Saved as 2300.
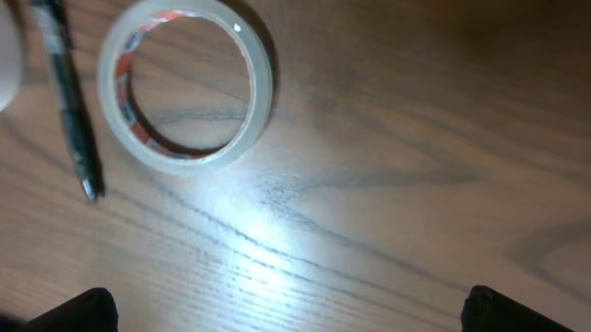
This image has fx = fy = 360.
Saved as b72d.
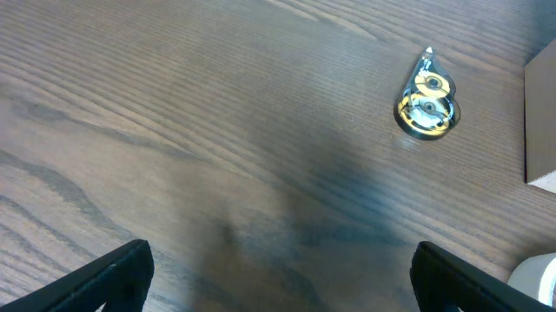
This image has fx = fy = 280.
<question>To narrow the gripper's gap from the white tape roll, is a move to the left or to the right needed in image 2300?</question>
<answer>Left</answer>
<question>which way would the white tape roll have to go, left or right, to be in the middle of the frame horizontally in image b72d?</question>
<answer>Left</answer>
